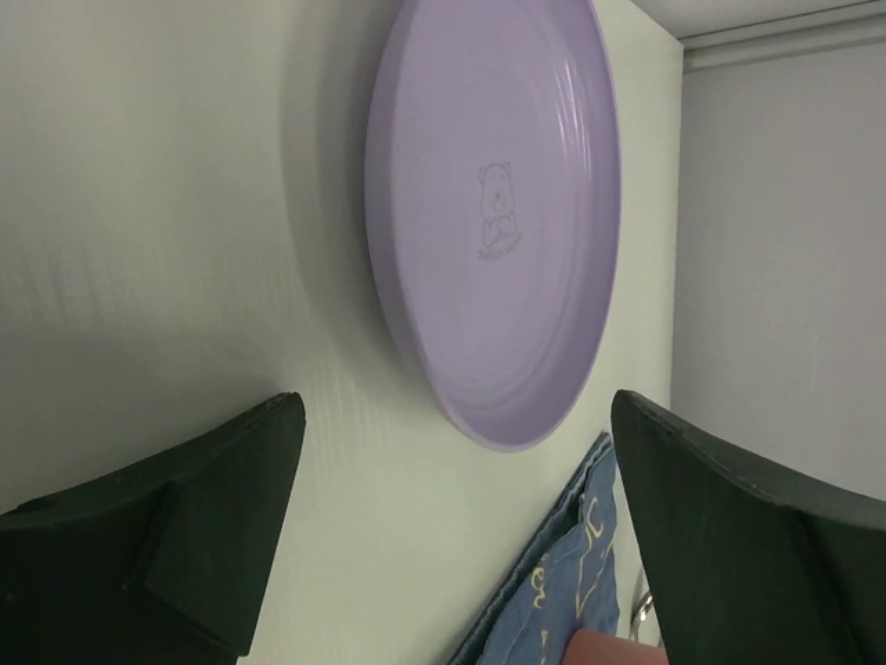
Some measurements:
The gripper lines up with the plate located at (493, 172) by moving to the right.
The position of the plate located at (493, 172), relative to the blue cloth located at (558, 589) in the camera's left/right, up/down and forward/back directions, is 4.5 cm to the left, 21.3 cm up and 8.8 cm back.
